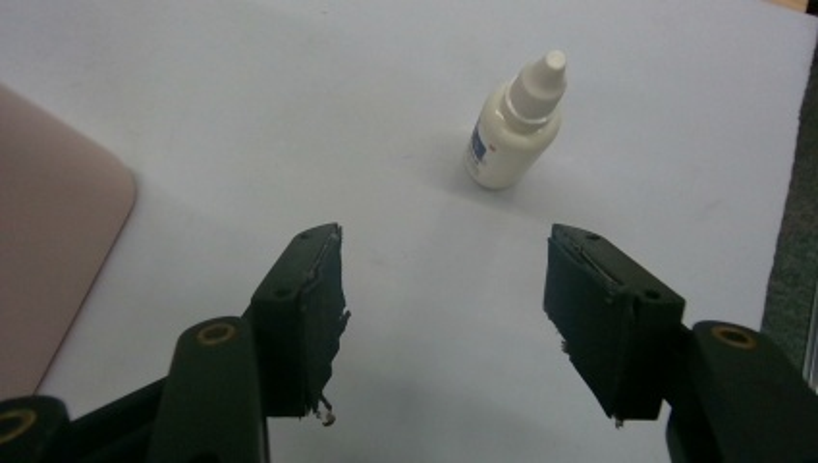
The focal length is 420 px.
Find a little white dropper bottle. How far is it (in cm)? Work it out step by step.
Pixel: (514, 124)
Opposite edges: (491, 94), (550, 144)
Size in pixels = √((550 − 491)² + (144 − 94)²) = 77 px
Real size ≈ 3.0 cm
Depth = focal length × real size / size in pixels = 420 × 3.0 / 77 = 16.4 cm
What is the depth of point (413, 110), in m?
0.216
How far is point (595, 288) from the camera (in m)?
0.079
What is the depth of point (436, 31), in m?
0.226
